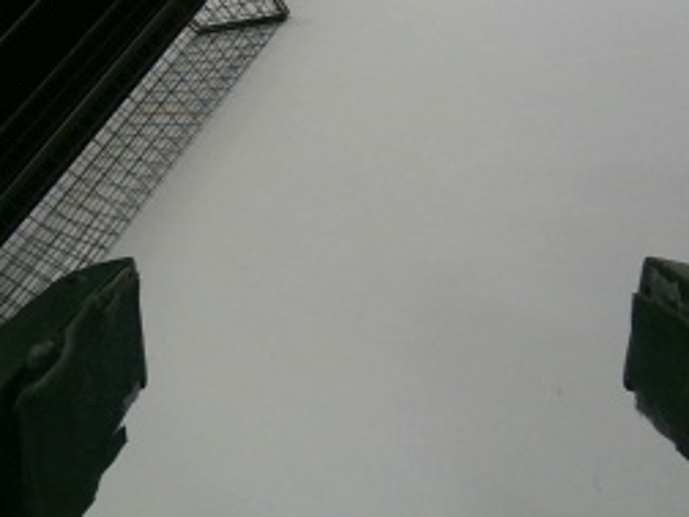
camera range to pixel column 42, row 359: 68mm.
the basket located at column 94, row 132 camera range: 524mm.
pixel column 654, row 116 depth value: 240mm.
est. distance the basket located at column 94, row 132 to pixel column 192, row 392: 334mm.
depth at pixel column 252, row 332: 287mm.
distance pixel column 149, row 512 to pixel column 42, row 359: 218mm.
